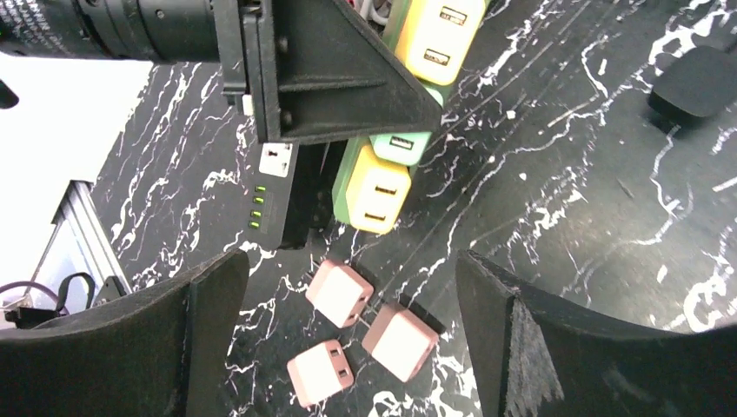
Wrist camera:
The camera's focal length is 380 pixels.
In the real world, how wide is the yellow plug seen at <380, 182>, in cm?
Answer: Somewhere near 3.1 centimetres.
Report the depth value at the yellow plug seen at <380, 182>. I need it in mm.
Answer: It's roughly 199 millimetres from the lens.
